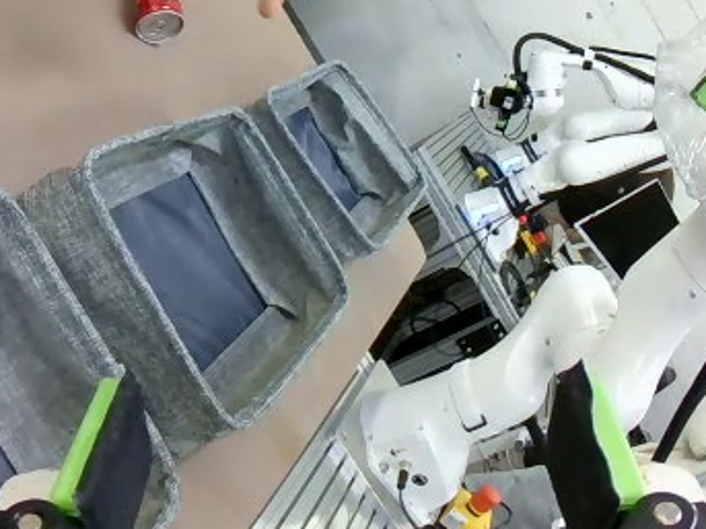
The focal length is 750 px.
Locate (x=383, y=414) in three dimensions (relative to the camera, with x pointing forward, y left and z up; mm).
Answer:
(1060, -45, -216)

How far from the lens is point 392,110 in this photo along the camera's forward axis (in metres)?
3.683

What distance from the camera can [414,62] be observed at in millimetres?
3584

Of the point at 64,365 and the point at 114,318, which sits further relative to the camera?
the point at 114,318

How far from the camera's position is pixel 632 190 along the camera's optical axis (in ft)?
8.858

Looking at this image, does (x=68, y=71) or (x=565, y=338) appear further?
(x=565, y=338)

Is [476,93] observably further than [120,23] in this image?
Yes

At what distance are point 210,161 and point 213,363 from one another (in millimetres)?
211

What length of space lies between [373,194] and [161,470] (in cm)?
70.1

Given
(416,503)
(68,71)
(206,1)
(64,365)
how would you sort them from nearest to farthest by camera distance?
(64,365) < (68,71) < (206,1) < (416,503)

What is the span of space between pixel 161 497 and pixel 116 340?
0.125 meters

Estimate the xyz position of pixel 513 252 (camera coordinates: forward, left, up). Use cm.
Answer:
(217.5, -47.4, 3.2)

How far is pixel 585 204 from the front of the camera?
2806 mm

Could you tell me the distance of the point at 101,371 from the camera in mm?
410

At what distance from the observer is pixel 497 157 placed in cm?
225.0

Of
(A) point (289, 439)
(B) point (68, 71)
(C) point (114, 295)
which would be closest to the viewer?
(C) point (114, 295)

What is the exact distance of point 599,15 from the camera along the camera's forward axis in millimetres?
3304

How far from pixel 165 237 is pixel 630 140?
1.798m

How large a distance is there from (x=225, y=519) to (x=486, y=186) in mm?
1640

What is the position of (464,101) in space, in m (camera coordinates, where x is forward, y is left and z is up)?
(3.578, -0.551, 0.788)

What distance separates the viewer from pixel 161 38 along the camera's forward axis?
76.4 cm

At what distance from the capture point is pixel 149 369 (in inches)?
19.16

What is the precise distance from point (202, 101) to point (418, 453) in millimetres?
563
